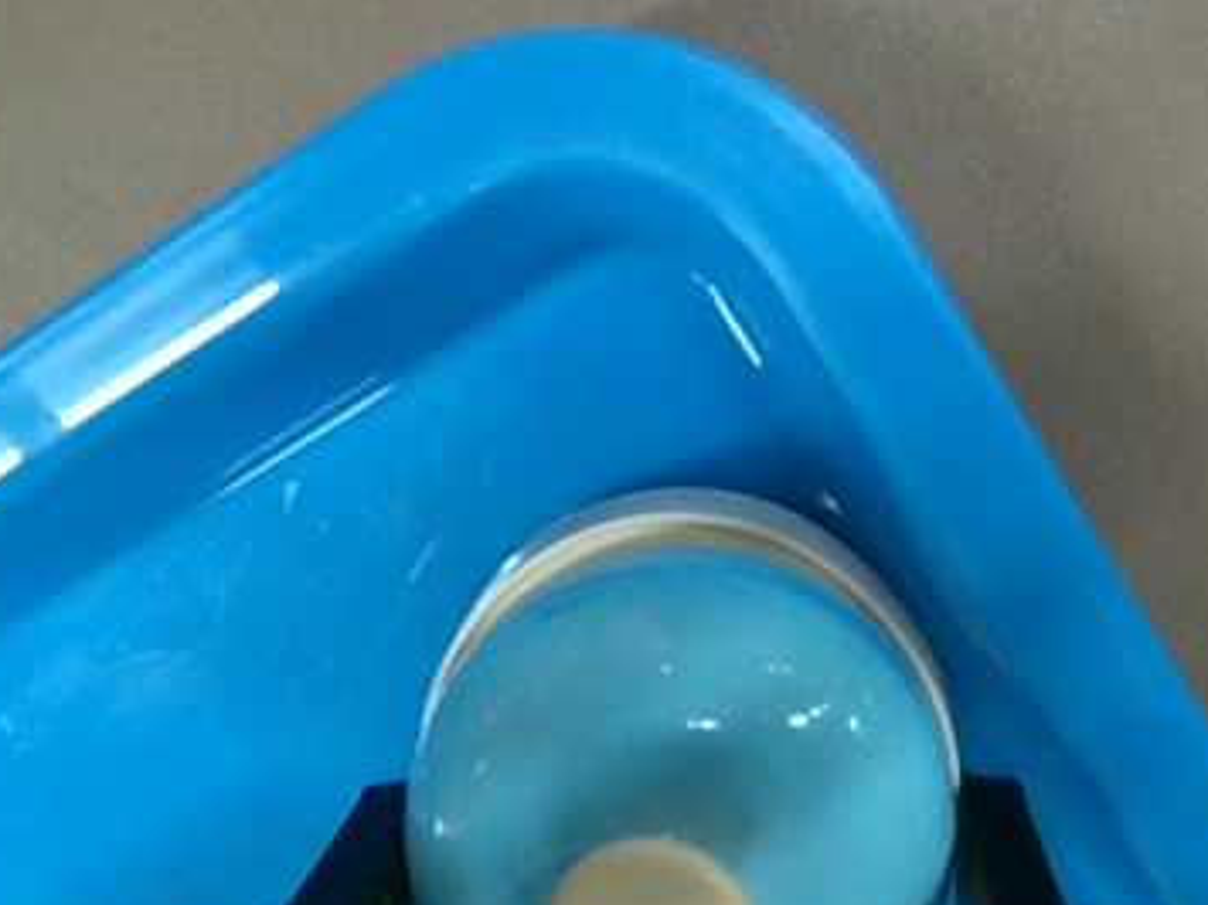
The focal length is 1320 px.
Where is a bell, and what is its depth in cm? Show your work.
Location: (682, 808)
Edges: (417, 752), (954, 842)
Size in pixels = sqrt((954 - 417)^2 + (842 - 752)^2) = 544 px
Physical size ≈ 5.5 cm
Distance = focal length * physical size / size in pixels = 1320 * 5.5 / 544 = 13.3 cm
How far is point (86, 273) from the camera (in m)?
0.166
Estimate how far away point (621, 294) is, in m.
0.159
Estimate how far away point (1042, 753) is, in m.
0.136
